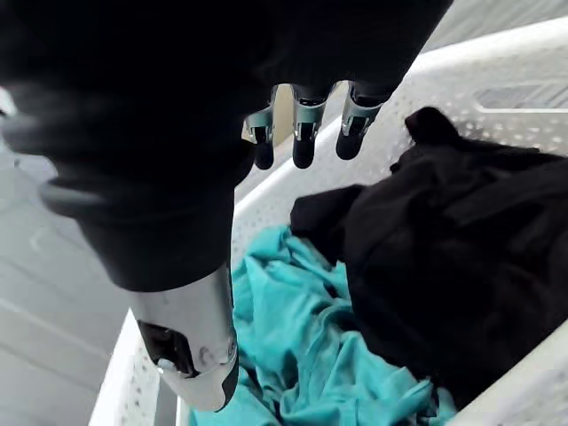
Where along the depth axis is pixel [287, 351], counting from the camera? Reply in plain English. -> The distance between the lens and pixel [287, 351] is 20.4 centimeters.
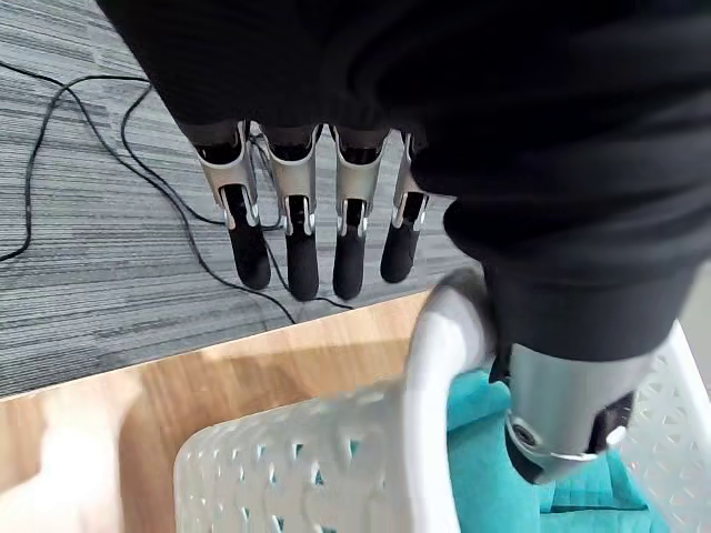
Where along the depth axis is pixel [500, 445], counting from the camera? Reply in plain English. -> The distance between the lens and pixel [500, 445] is 15.6 centimeters.
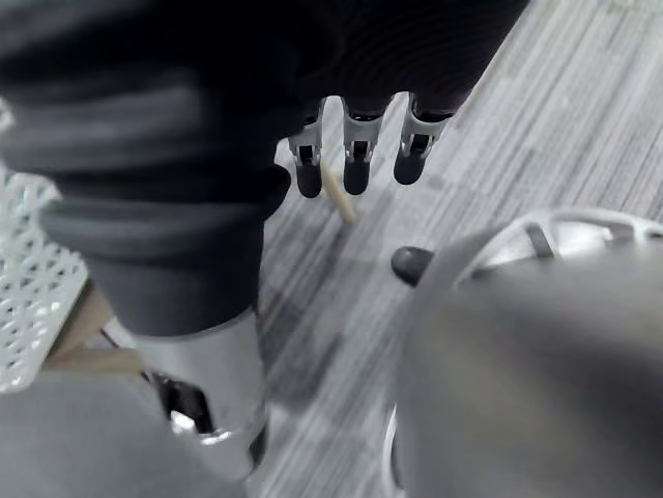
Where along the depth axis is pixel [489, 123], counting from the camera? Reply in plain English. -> The distance between the lens and pixel [489, 123] is 61.7 centimeters.
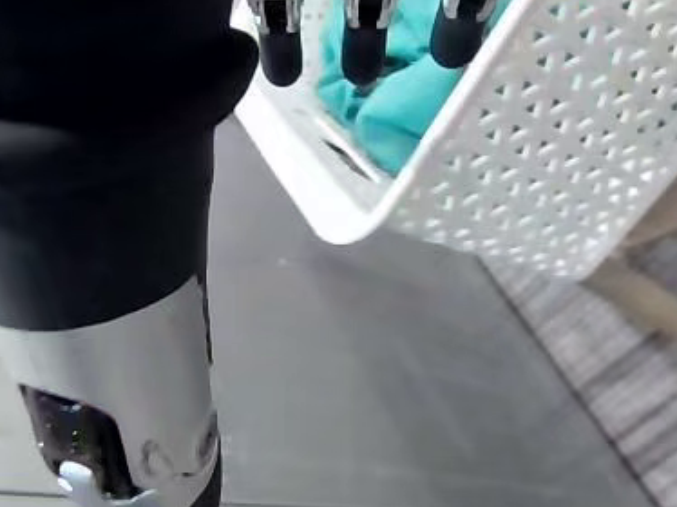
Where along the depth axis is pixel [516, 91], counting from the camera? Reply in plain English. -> The distance between the lens and pixel [516, 91] is 19.1 centimeters.
